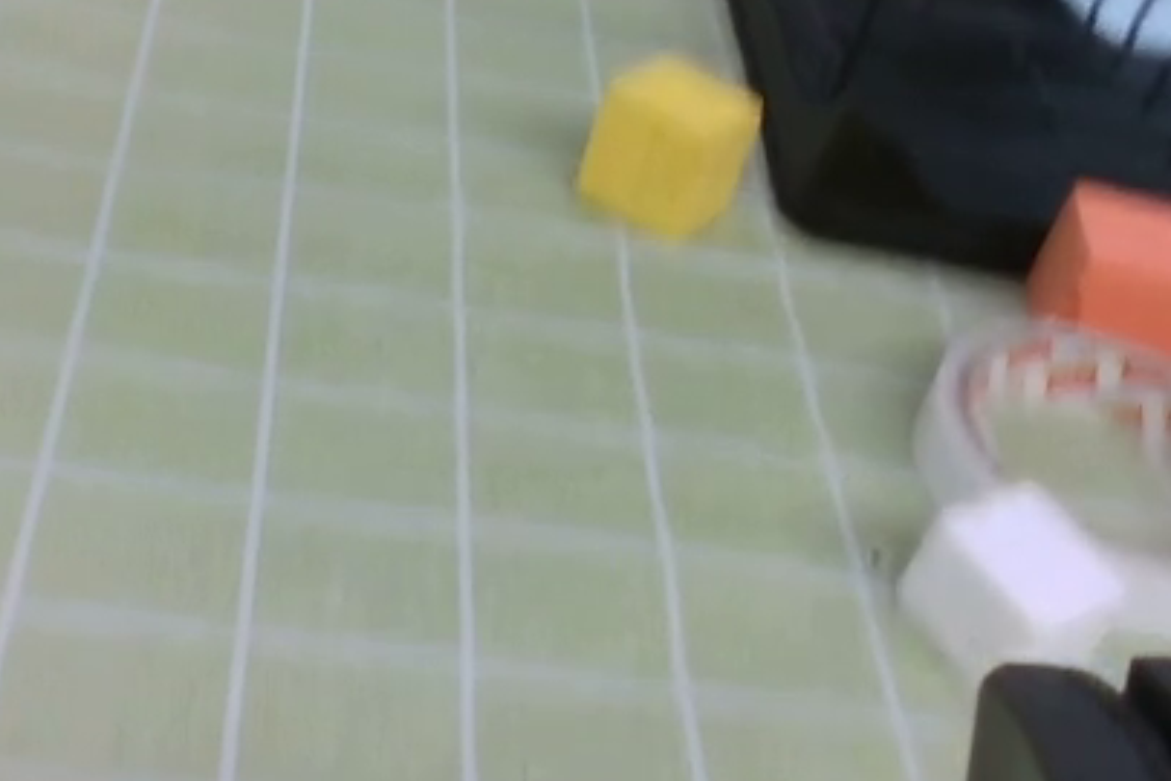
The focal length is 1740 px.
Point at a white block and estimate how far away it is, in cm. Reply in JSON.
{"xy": [1004, 585], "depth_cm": 38.6}
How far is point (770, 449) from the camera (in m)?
0.454
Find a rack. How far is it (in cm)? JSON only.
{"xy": [941, 94], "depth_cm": 59.8}
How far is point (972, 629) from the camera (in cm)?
38.9
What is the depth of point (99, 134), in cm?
50.9
